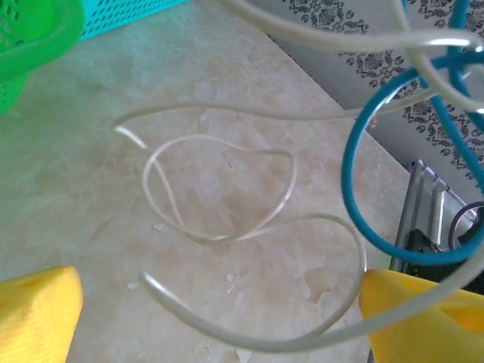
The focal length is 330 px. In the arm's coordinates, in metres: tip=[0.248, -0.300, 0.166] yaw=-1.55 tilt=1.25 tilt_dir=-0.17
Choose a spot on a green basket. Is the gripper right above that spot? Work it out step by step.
Green basket: at (19, 14)
Where the gripper would land: below the image
Offset right in the image ≈ -0.125 m
Offset up in the image ≈ 0.205 m
Image right, in the arm's axes = (cos(yaw), sin(yaw)) = (cos(-1.55), sin(-1.55)) = (0.021, -1.000)
Image up, in the arm's axes = (-sin(yaw), cos(yaw)) = (1.000, 0.021)
Move = offset right · image right + offset up · image up = -0.125 · (0.021, -1.000) + 0.205 · (1.000, 0.021) = (0.202, 0.129) m
New position = tip + move = (0.248, -0.300) + (0.202, 0.129) = (0.450, -0.171) m
Length of the move = √(0.202² + 0.129²) = 0.240 m
Lined up (within 0.02 m)? 0.240 ≥ 0.02, so no
